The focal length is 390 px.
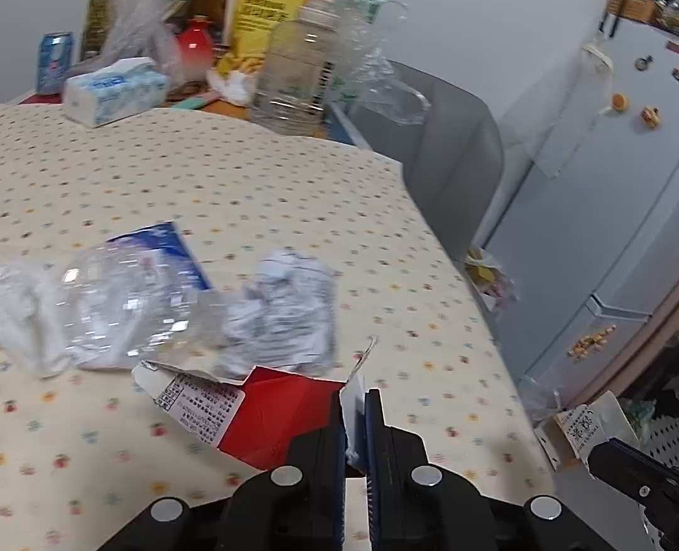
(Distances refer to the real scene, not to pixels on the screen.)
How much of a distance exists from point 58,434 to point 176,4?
0.87 m

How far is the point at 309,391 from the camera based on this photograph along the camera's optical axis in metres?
0.13

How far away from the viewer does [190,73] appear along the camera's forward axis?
0.61 meters

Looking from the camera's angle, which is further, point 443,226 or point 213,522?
point 443,226

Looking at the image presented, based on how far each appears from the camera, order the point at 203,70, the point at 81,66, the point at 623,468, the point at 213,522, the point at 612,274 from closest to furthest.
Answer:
1. the point at 213,522
2. the point at 623,468
3. the point at 81,66
4. the point at 203,70
5. the point at 612,274

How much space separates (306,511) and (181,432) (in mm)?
136

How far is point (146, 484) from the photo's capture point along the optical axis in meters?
0.15

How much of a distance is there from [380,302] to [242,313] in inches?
5.59

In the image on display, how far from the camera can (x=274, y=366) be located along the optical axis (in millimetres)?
193

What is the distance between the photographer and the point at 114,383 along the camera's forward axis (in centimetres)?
18.0

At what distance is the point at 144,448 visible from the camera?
0.16 meters

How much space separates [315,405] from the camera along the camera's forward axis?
0.409 feet

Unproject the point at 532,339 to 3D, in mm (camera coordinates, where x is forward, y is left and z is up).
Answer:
(1142, -634, -201)

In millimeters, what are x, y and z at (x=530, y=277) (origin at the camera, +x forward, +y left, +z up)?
(1187, -640, 3)

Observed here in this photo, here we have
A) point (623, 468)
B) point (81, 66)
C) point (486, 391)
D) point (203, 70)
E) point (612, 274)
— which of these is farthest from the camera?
point (612, 274)

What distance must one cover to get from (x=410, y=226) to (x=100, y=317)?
360 millimetres

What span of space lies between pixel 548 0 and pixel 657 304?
1.09m

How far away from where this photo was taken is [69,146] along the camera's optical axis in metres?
0.36

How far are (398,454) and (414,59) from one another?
110.8 cm

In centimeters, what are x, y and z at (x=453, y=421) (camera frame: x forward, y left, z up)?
(23.8, -7.6, -9.7)

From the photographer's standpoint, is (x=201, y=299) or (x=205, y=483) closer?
(x=205, y=483)

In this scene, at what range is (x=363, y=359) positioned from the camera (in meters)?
0.25
